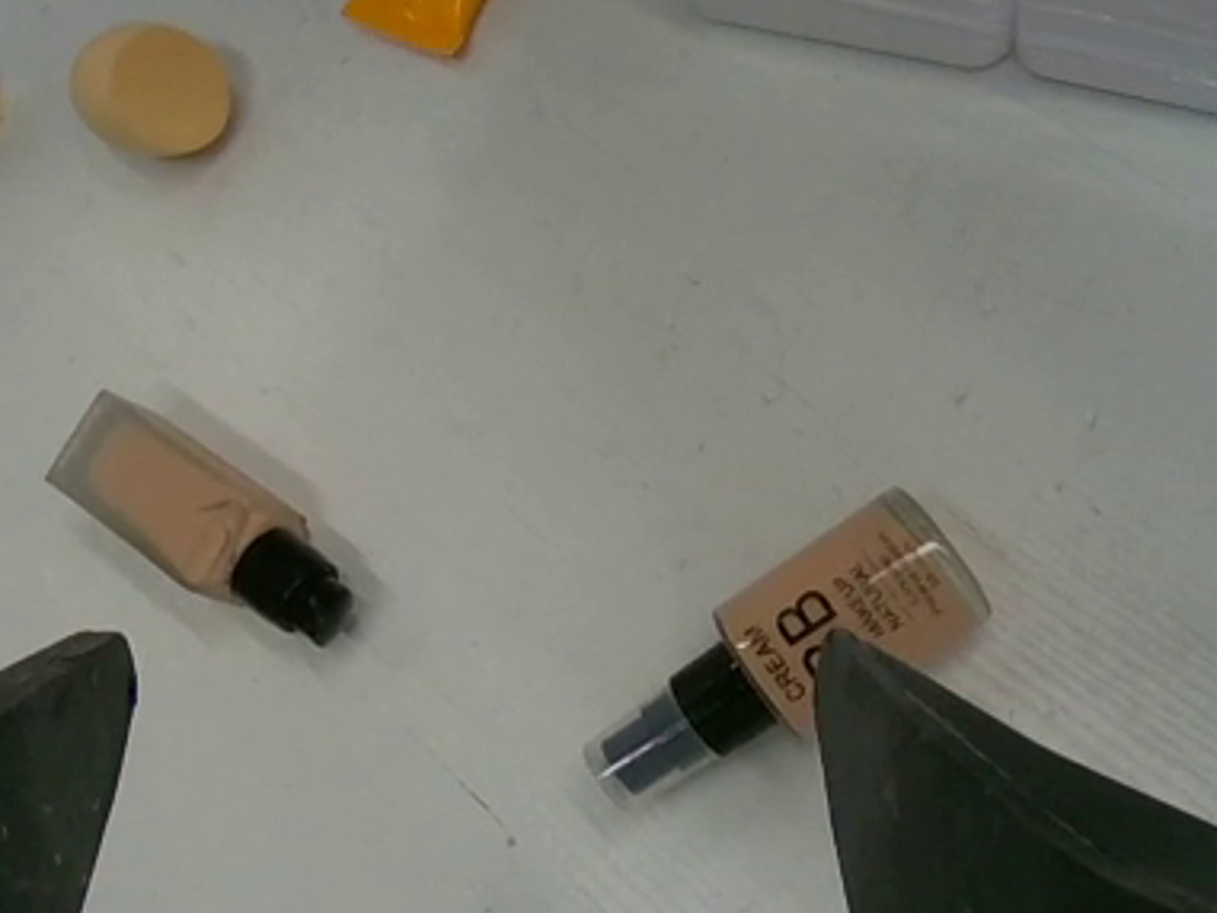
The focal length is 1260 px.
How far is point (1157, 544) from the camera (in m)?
0.285
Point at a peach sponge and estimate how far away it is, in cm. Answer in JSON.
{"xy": [154, 87], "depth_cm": 38.3}
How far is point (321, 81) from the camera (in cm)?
39.8
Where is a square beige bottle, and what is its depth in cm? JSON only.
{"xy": [174, 499], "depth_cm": 34.5}
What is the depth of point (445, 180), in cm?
37.3
